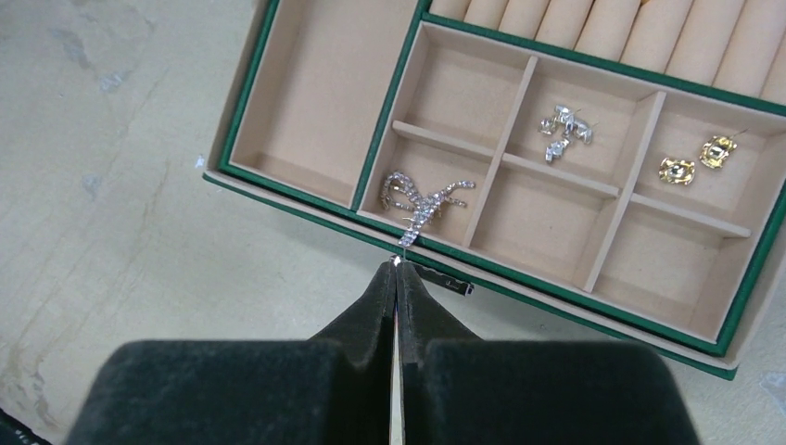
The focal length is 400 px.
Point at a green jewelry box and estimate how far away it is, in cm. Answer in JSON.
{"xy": [547, 240], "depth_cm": 16.9}
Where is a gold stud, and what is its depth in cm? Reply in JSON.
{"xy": [678, 169], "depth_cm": 15.6}
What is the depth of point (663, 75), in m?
0.14
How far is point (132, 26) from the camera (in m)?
0.26
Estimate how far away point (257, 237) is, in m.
0.24
